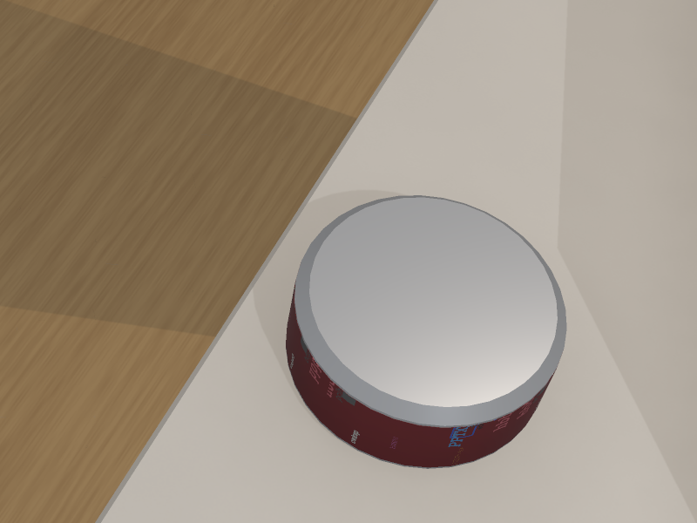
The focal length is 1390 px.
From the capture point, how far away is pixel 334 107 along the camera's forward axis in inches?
63.77

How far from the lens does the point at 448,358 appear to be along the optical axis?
0.413 meters

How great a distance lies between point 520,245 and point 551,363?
43 mm

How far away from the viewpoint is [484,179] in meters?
0.502

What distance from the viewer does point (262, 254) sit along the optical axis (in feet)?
4.866

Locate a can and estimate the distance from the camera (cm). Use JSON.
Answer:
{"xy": [423, 330], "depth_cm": 41.7}

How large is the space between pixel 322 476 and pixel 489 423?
54 mm

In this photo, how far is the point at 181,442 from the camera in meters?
0.424

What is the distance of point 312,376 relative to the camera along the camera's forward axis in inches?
16.48

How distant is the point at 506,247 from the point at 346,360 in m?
0.069

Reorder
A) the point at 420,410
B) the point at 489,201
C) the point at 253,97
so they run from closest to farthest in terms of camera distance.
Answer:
the point at 420,410 < the point at 489,201 < the point at 253,97

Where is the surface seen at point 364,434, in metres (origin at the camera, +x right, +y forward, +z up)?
(0.005, 0.417, -0.052)

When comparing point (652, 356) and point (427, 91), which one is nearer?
point (652, 356)

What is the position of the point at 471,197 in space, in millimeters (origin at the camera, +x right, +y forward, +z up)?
(44, 496, 23)

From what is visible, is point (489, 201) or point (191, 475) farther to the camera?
point (489, 201)

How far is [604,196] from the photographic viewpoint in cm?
50.5

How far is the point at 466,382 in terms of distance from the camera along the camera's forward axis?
0.409m
